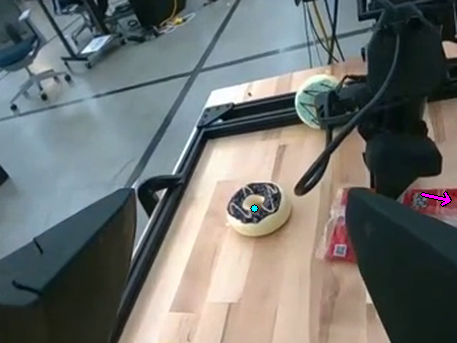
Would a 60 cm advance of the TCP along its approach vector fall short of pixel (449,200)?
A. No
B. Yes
A
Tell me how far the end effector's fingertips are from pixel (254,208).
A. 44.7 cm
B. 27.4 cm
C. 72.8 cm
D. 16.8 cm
A
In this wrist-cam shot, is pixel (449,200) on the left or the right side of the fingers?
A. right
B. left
A
